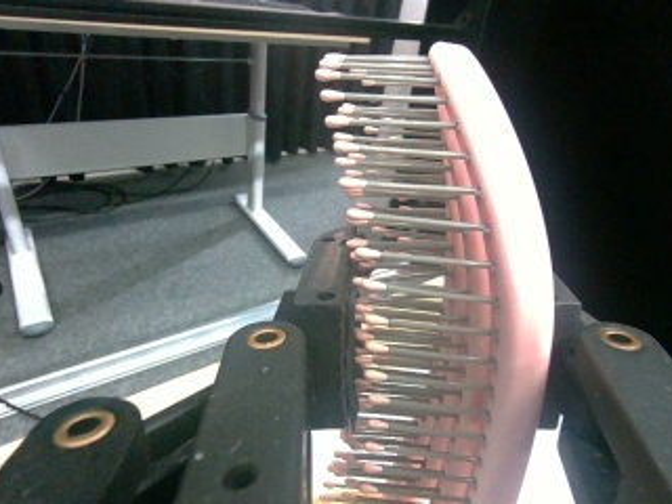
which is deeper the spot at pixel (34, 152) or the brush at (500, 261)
spot at pixel (34, 152)
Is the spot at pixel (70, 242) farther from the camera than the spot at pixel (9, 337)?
yes
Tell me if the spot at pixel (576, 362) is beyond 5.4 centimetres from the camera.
yes
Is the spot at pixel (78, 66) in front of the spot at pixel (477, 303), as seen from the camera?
no
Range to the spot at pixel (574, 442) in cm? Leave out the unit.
7.2
